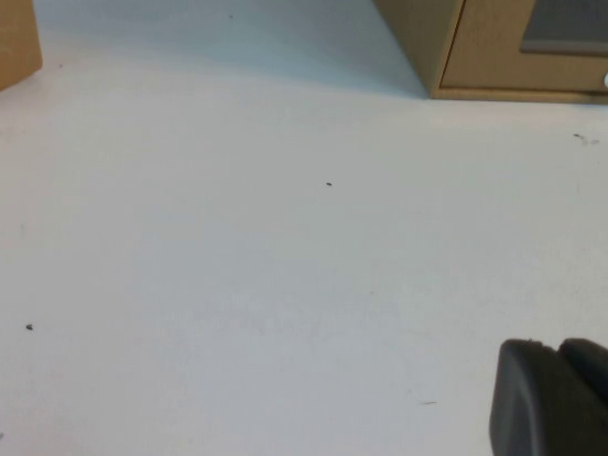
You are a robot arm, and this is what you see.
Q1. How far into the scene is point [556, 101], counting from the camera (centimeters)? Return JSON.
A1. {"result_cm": 45.0}

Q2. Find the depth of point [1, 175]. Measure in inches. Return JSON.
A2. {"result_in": 13.5}

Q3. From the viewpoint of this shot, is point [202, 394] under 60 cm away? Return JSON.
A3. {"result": true}

